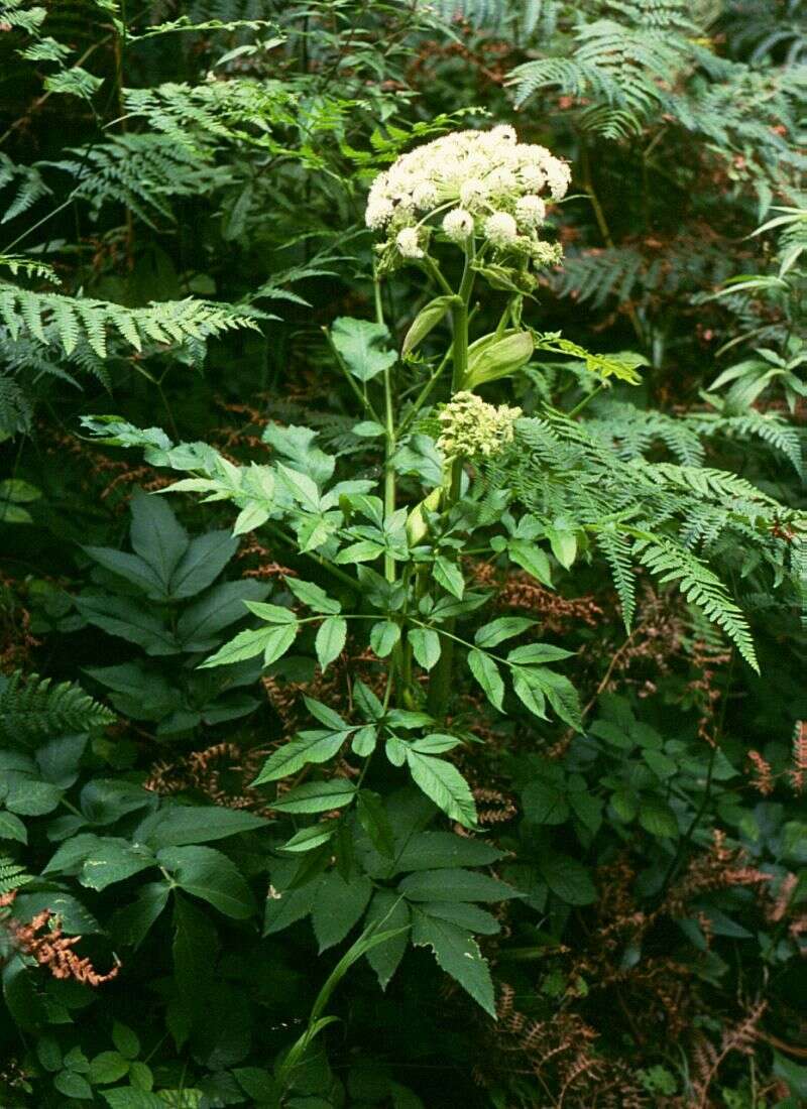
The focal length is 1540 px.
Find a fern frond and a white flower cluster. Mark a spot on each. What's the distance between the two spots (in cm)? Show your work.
Fern frond: at (140, 174), depth ≈ 140.9 cm
White flower cluster: at (467, 193), depth ≈ 114.5 cm
Offset in the image plane ≈ 29.9 cm
Depth offset = 140.9 - 114.5 = 26.4 cm
Distance = sqrt(offset in the image plane^2 + depth offset^2) = sqrt(29.9^2 + 26.4^2) = 39.9 cm
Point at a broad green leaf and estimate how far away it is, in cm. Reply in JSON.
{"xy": [195, 825], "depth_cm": 116.3}
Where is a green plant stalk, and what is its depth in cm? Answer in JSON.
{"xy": [453, 481], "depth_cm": 120.8}
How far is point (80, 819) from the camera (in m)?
1.177
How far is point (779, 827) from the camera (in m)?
1.500
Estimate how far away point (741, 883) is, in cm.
142.2
